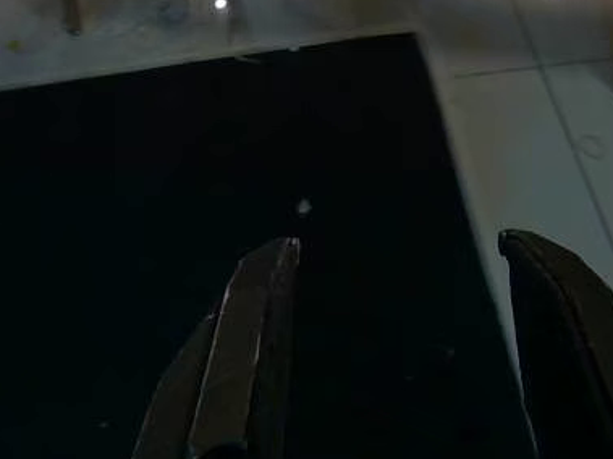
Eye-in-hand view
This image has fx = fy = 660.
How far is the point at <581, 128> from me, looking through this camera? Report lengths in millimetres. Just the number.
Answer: 1039
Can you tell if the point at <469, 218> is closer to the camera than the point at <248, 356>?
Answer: no
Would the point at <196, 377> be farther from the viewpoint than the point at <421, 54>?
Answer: no
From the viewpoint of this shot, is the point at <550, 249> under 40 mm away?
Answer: no
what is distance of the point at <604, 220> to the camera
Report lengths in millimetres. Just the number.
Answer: 943
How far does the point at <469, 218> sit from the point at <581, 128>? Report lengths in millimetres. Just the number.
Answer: 268
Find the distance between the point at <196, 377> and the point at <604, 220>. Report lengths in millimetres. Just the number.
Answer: 974
